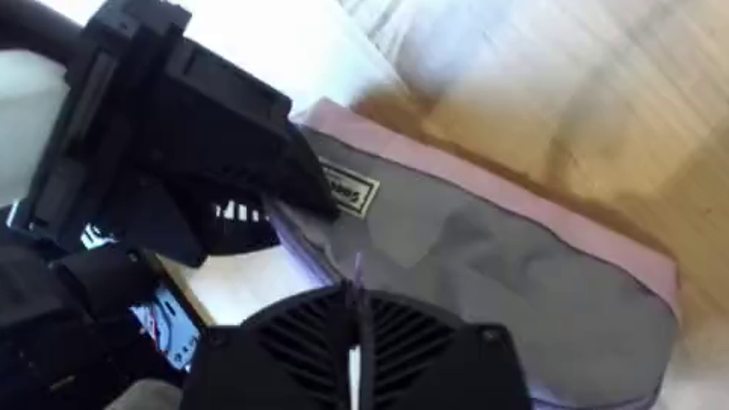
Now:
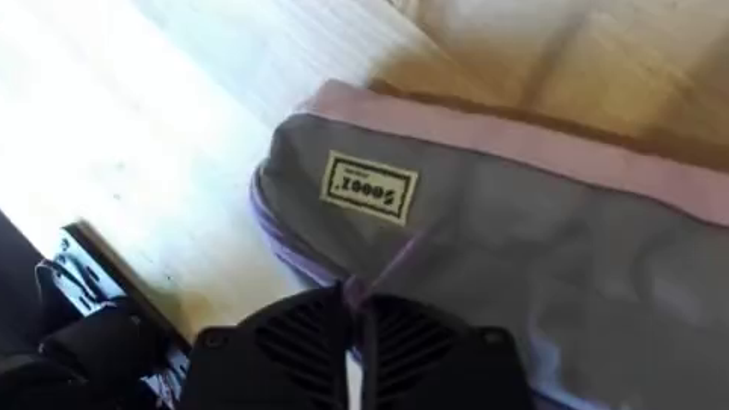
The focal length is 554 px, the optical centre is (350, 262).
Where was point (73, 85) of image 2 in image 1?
hidden
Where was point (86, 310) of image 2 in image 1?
[89, 243]
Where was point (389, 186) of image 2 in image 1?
[356, 189]
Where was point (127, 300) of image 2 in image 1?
[128, 241]
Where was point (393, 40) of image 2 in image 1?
[375, 76]
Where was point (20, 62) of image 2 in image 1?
hidden
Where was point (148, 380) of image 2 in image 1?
[136, 310]
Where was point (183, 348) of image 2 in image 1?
[171, 288]
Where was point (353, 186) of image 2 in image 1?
[330, 186]
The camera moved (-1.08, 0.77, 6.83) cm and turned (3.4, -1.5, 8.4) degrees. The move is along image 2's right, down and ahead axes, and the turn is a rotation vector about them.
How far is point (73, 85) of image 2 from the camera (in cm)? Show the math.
Match in image 1: hidden, so can't triangulate
Estimated depth ≈ 38.0 cm
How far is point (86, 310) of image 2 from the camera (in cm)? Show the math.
Match in image 1: (89, 243)
Lens distortion: small
Without the rotation = (89, 243) rotated by (-3.4, 1.5, -8.4) degrees = (108, 313)
Parallax in x = 108 - 86 = 22 px
Pixels from centre = 108 - 350 = -242 px
Depth = (focal length × move right - pixels from centre × move ahead) / parallax = (554 × (-1.08) - (-242) × 6.83) / 22 = (-598.32 - (-1652.86)) / 22 = 1054.54 / 22 = 47.9 cm
